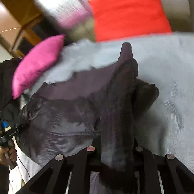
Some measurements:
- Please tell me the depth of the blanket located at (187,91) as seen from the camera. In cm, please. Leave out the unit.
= 16.8
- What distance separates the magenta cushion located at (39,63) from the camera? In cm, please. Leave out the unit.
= 43.5
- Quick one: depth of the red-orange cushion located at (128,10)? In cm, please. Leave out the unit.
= 35.6
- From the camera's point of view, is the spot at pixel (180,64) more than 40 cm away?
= No
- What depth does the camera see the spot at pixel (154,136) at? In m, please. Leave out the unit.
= 0.167
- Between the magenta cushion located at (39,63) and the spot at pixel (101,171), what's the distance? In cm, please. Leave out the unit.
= 51.8
